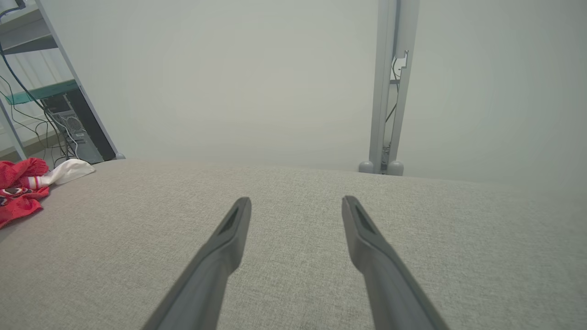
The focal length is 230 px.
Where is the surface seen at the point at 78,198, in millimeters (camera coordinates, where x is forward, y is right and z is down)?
(359, -350, 24)

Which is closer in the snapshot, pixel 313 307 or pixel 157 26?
pixel 313 307

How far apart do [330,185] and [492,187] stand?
0.689 feet

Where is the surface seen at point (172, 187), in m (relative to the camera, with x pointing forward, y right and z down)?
(0.355, -0.190, 0.006)

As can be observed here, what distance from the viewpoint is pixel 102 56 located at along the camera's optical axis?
682mm

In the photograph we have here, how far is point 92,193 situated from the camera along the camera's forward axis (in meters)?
0.370

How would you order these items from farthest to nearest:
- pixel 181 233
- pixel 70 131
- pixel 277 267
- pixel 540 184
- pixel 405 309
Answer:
1. pixel 70 131
2. pixel 540 184
3. pixel 181 233
4. pixel 277 267
5. pixel 405 309

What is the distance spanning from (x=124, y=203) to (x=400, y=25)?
59.6 cm

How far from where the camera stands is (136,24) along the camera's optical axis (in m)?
0.599

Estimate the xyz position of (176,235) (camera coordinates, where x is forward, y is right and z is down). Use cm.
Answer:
(25.0, -12.9, 5.8)

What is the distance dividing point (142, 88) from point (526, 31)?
962 millimetres

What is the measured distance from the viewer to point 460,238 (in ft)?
0.693

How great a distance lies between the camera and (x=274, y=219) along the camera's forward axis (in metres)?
0.257

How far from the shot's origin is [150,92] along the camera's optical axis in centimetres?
70.9

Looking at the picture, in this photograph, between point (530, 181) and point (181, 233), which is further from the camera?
point (530, 181)

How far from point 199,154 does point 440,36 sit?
73.8cm

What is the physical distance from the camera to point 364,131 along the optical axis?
58.6 cm

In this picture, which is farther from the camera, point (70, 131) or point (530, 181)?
point (70, 131)

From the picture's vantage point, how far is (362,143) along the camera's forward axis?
0.604 meters

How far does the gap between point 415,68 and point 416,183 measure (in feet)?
1.025

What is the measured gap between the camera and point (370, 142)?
0.598m

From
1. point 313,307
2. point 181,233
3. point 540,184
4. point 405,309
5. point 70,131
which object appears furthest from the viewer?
point 70,131

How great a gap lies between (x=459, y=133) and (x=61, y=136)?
2086 millimetres
